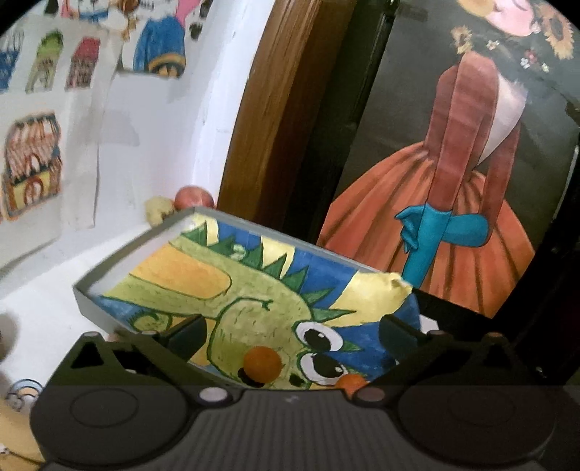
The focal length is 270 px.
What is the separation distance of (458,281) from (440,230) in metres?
0.160

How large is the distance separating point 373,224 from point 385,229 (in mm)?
33

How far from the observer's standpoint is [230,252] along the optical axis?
38.0cm

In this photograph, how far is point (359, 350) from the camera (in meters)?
0.281

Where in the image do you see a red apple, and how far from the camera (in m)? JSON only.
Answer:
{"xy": [193, 198], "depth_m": 0.408}

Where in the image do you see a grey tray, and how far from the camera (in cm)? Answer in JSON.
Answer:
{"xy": [109, 303], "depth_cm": 22.7}

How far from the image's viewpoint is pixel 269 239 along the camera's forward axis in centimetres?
40.5

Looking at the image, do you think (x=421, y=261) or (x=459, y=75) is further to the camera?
(x=421, y=261)

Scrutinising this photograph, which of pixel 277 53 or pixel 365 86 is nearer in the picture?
pixel 277 53

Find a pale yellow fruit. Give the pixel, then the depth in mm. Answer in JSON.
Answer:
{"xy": [158, 210], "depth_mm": 362}

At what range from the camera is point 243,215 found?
478mm

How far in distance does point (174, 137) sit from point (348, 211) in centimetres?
42.9

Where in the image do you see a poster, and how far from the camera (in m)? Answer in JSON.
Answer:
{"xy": [471, 181], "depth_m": 0.520}

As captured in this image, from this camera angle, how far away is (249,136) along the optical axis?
41.7 centimetres

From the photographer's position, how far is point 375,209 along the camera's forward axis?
62.1cm

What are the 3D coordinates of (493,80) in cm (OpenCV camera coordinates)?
(47.6, -40.7, 40.0)

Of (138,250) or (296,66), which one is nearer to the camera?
(138,250)

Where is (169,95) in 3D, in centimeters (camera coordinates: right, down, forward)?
(-18.3, -23.3, 32.1)

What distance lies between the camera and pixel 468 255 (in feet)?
1.933

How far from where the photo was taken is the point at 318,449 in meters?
0.040

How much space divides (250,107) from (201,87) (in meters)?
0.096
